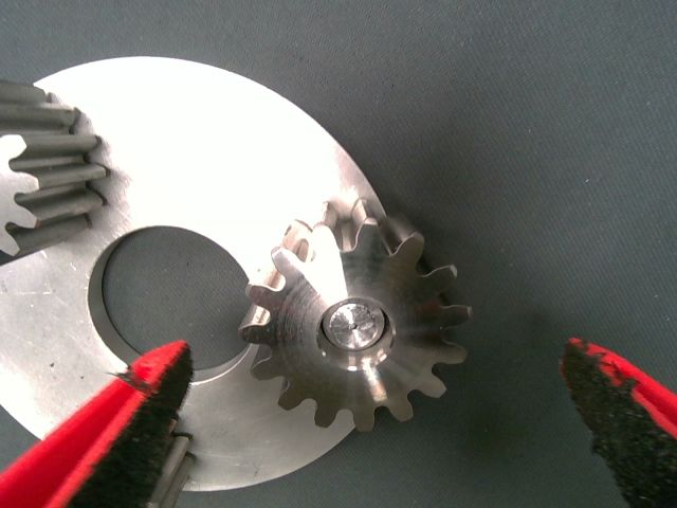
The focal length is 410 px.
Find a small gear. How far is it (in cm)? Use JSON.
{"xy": [351, 323], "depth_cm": 9.4}
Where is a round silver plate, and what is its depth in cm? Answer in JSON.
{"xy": [209, 156], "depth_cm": 10.9}
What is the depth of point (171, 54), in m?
0.108
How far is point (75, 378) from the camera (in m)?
0.128
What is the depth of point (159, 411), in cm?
7.9
